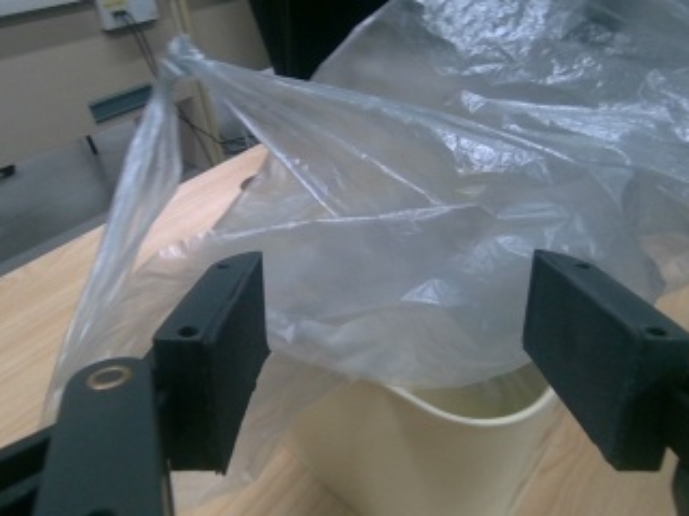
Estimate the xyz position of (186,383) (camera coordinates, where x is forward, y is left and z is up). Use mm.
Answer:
(71, 24, -19)

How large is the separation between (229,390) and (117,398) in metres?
0.020

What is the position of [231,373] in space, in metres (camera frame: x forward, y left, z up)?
(0.080, 0.019, -0.020)

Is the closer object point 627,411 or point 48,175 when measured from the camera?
point 627,411

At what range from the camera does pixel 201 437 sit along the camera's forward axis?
7.3 centimetres

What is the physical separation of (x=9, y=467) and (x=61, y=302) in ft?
1.299

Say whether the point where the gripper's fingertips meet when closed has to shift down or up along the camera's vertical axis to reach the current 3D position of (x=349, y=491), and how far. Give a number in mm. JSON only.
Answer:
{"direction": "down", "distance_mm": 113}

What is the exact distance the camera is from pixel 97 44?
131.3 centimetres

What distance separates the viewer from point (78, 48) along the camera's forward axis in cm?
128.6

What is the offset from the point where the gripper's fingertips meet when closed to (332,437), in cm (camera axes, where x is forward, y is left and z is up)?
(10.5, 1.6, -7.7)

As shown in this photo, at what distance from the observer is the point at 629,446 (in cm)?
7.2

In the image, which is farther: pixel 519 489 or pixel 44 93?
pixel 44 93

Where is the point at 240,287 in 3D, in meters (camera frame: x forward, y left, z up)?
(0.087, 0.019, -0.005)

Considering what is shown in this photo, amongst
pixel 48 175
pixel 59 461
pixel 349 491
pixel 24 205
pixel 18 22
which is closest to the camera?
pixel 59 461

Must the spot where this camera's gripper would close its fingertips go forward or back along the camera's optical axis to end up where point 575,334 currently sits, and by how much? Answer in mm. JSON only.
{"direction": "back", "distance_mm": 29}

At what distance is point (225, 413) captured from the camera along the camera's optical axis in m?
0.076

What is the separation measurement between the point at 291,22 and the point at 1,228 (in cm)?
120.8

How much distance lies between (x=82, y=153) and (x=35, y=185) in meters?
0.275

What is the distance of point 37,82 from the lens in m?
1.249

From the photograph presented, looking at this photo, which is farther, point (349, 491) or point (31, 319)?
point (31, 319)

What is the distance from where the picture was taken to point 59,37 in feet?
4.067

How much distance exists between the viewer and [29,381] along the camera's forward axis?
0.337 meters

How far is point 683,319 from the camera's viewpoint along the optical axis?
1.105 feet

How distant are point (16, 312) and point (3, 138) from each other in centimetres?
112.6

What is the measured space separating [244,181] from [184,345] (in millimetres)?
501

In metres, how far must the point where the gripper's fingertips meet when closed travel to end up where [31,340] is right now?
0.367

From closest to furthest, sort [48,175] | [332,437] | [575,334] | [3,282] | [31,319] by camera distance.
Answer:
1. [575,334]
2. [332,437]
3. [31,319]
4. [3,282]
5. [48,175]
